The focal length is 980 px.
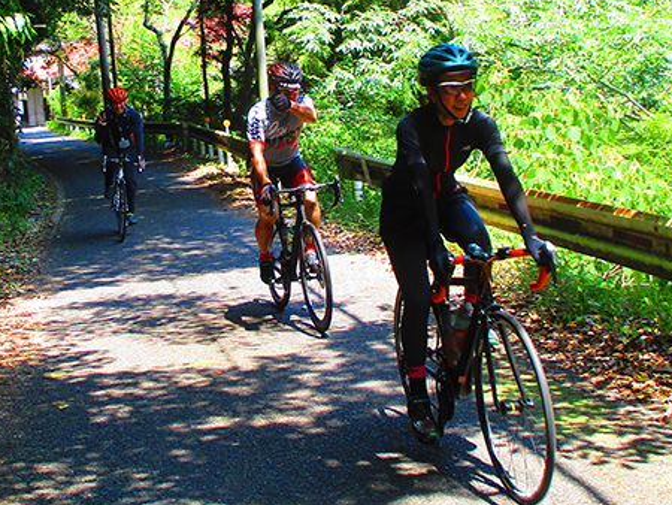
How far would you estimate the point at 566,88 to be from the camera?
41.7 ft

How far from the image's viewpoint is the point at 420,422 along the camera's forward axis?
5.44m

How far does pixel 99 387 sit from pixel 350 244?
18.0 feet

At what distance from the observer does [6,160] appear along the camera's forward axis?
18.6m

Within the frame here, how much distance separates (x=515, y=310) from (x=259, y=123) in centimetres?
255

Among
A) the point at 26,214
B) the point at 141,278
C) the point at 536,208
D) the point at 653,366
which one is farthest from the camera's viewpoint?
the point at 26,214

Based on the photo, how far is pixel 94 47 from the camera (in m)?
54.5

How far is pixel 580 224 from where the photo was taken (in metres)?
7.39

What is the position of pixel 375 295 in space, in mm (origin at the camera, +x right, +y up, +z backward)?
(341, -369, -9049)

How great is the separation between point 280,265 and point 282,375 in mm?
1994

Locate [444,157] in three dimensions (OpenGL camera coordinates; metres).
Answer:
(0.55, 0.49, -5.10)

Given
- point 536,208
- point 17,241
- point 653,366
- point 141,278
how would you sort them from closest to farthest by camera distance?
point 653,366 → point 536,208 → point 141,278 → point 17,241

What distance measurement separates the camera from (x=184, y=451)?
5.47m

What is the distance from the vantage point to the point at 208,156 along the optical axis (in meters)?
26.7

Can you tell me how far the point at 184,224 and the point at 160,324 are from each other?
6.65 metres

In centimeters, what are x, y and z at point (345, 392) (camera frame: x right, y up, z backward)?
(5, -87, -636)

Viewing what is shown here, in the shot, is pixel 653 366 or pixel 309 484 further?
pixel 653 366

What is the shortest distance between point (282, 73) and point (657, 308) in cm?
324

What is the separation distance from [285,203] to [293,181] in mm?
281

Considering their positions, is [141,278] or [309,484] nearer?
[309,484]

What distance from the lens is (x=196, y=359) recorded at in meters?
7.32

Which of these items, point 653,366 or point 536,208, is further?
point 536,208

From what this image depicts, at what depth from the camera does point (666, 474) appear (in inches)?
195
